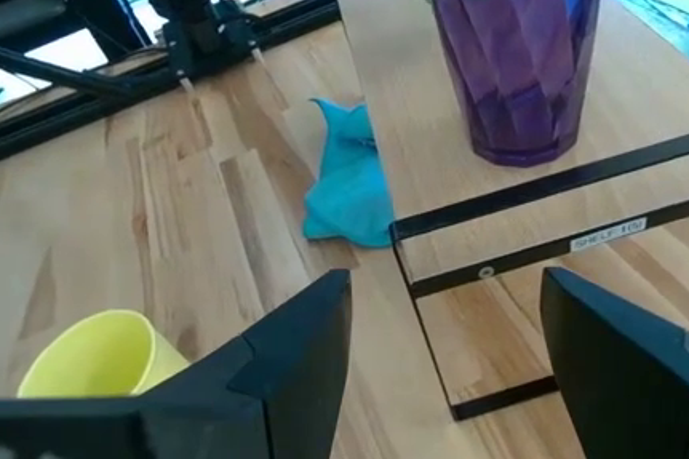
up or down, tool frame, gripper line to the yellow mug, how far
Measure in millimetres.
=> down: 168
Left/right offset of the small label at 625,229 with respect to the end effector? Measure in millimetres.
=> right: 94
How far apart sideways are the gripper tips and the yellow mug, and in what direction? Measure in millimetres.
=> left: 211
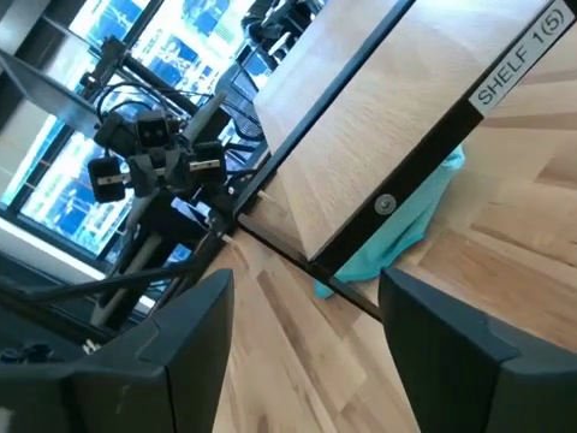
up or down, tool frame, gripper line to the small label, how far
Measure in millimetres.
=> up: 68
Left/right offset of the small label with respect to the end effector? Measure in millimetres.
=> right: 72
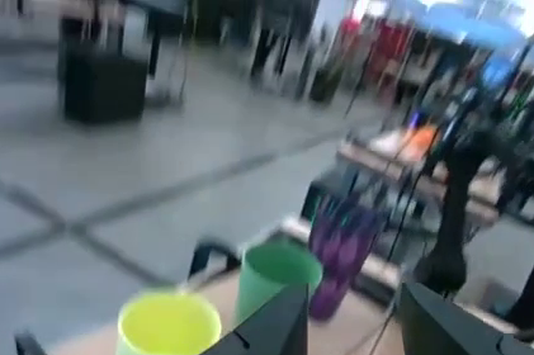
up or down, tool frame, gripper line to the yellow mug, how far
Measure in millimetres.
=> down: 163
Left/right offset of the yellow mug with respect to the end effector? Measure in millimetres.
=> left: 158
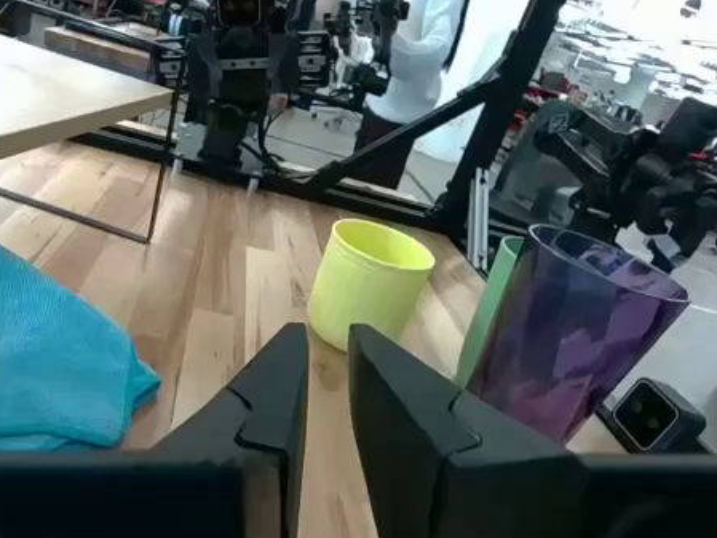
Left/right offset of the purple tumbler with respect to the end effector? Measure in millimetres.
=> right: 154
